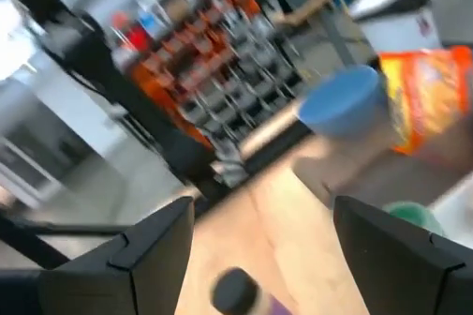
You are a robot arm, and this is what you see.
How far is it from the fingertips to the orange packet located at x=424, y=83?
Approx. 319 mm.
